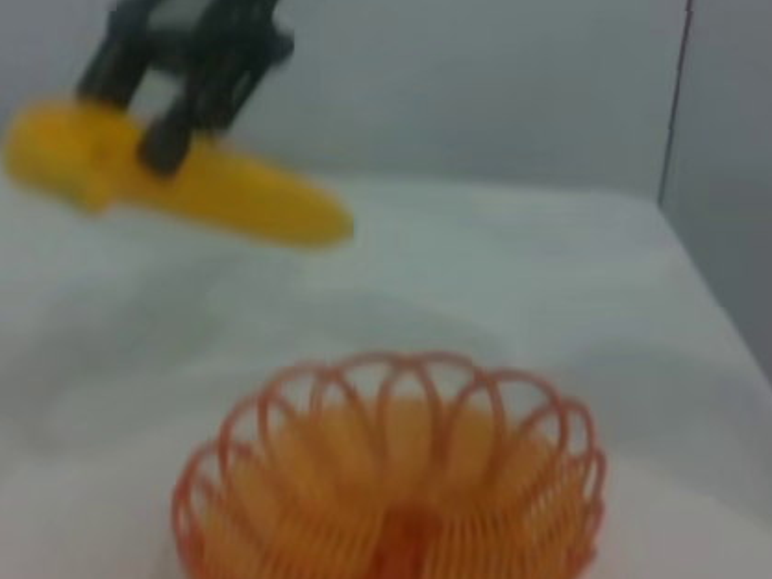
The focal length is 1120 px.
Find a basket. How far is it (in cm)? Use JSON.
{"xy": [389, 505], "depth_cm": 40.1}
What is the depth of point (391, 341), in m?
0.567
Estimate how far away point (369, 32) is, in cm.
90.9
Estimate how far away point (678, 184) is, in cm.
92.9
